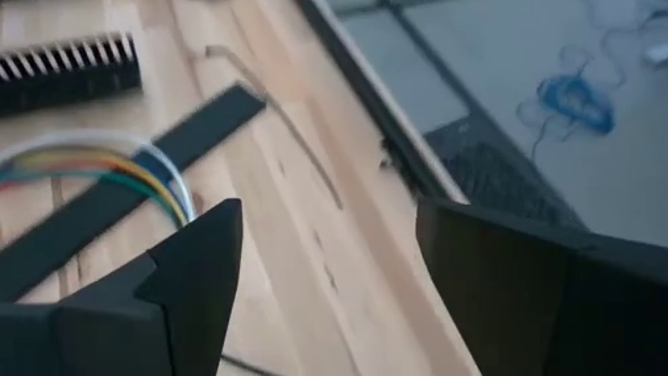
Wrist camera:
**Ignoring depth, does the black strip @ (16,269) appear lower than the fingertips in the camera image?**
Yes.

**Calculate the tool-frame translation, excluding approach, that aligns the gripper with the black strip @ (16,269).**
The gripper should go 0.25 meters left and 0.18 meters down.

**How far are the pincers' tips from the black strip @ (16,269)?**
About 0.38 meters from the black strip @ (16,269).

